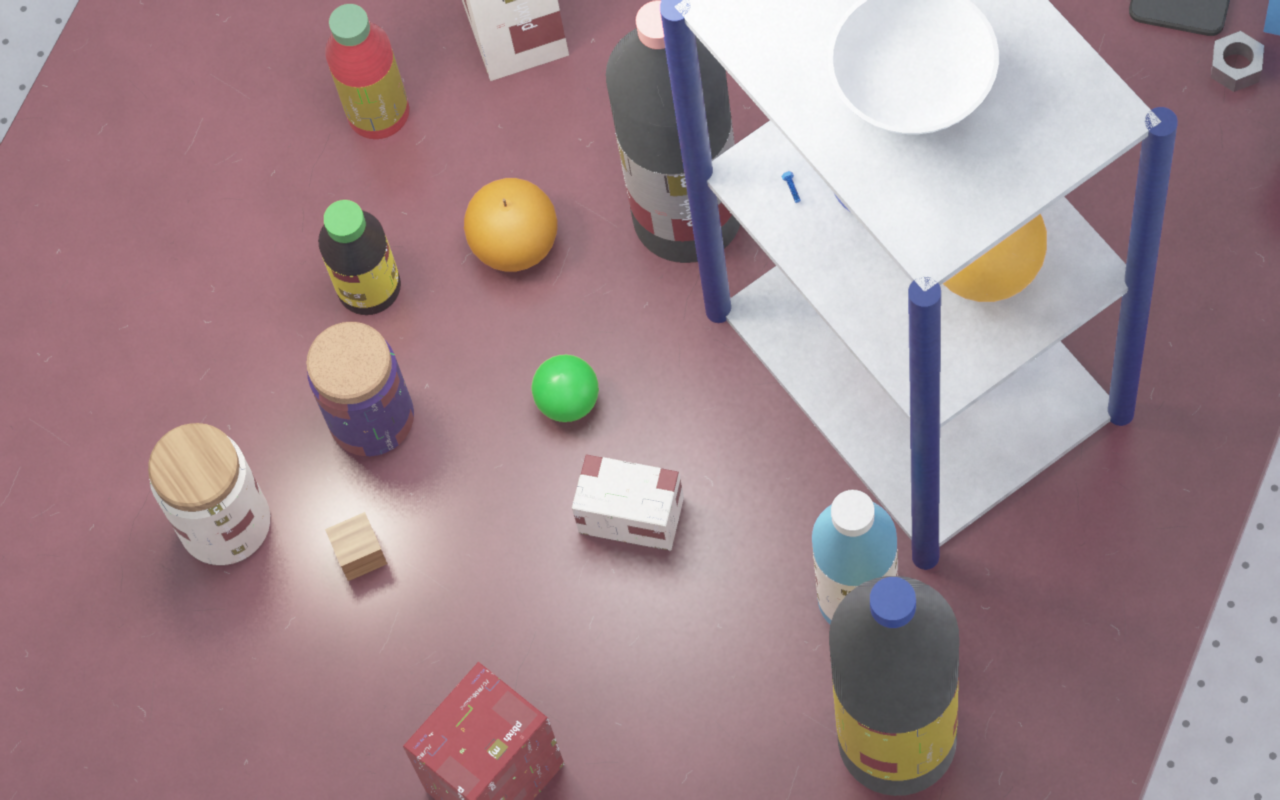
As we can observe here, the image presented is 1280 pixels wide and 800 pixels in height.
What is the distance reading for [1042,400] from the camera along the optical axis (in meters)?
2.504

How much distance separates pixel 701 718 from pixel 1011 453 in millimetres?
313

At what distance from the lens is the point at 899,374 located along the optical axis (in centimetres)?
226.6

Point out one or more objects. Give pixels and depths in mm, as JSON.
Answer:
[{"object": "nut", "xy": [1244, 49], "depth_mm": 2603}, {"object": "jar", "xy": [359, 389], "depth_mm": 2434}]

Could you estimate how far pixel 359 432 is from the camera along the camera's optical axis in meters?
2.489

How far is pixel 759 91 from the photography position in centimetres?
209.4

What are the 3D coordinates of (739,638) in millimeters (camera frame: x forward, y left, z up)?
(2457, -75, -180)

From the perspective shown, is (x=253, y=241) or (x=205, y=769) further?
(x=253, y=241)

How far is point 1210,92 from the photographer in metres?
2.603

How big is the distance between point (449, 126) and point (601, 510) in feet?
1.264

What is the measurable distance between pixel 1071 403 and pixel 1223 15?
36.1 centimetres

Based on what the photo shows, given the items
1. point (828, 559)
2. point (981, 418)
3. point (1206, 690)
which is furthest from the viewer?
point (1206, 690)

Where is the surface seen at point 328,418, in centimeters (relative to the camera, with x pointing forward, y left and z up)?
(248.6, 23.7, -1.4)

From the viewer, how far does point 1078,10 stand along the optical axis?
2.642 metres

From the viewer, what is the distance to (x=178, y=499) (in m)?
2.402

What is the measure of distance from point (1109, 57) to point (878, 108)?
598 millimetres

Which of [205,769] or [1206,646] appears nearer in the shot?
[205,769]

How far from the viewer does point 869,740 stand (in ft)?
7.504
